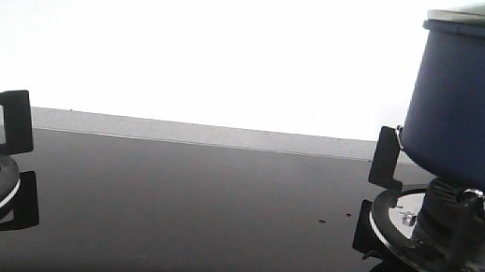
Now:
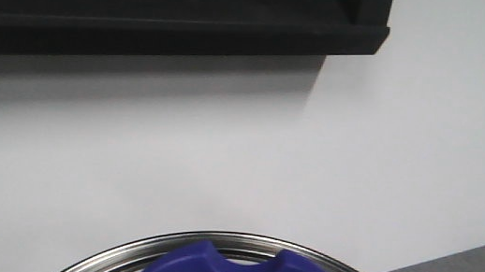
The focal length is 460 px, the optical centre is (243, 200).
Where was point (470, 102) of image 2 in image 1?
out of view
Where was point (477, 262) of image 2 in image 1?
out of view
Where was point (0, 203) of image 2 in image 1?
out of view
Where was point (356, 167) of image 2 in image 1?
out of view
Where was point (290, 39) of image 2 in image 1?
out of view
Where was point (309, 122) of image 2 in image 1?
out of view
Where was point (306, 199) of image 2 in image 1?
out of view
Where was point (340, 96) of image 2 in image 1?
out of view
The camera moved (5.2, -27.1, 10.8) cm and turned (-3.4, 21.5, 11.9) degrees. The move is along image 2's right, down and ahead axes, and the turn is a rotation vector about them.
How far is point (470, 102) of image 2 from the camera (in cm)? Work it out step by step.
Match in image 1: out of view, so can't triangulate
Depth by eye ≈ 57.8 cm
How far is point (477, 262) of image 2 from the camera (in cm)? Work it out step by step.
Match in image 1: out of view, so can't triangulate
Depth by eye ≈ 67.5 cm
